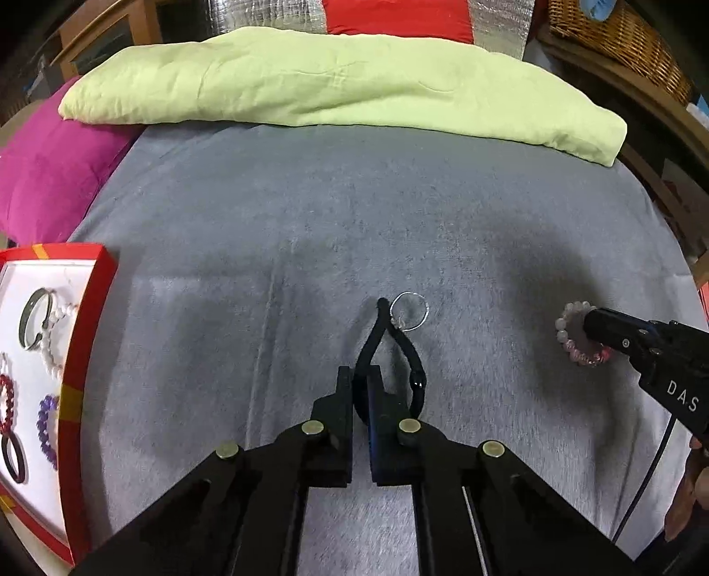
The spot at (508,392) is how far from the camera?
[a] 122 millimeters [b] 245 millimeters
[a] 122 millimeters
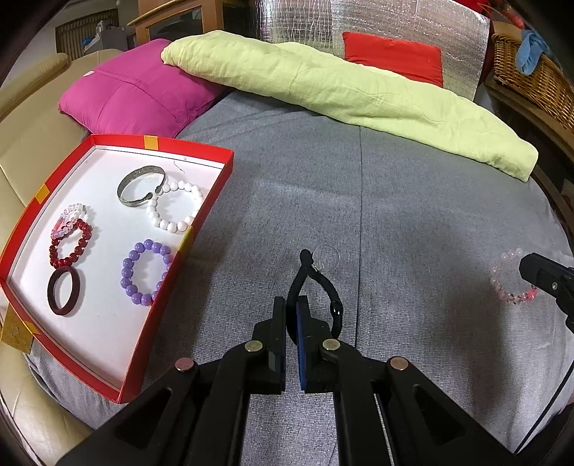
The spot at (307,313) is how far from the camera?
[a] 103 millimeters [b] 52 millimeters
[a] 103 millimeters
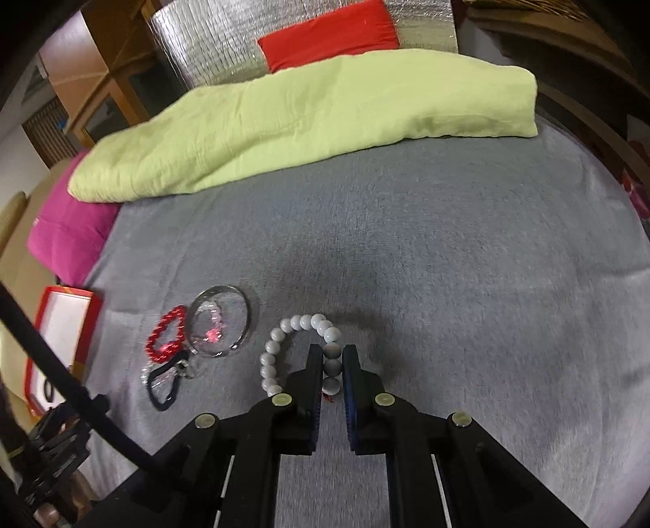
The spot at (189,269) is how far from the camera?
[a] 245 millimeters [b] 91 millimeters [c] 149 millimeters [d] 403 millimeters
[a] 245 millimeters
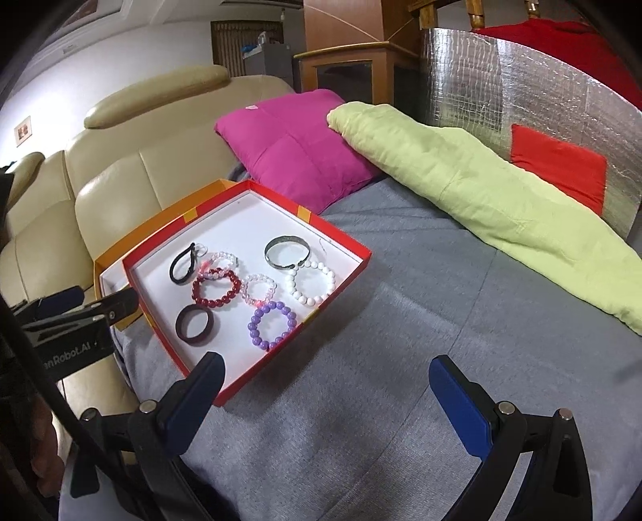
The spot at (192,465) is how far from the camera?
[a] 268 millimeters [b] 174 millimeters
[b] 174 millimeters
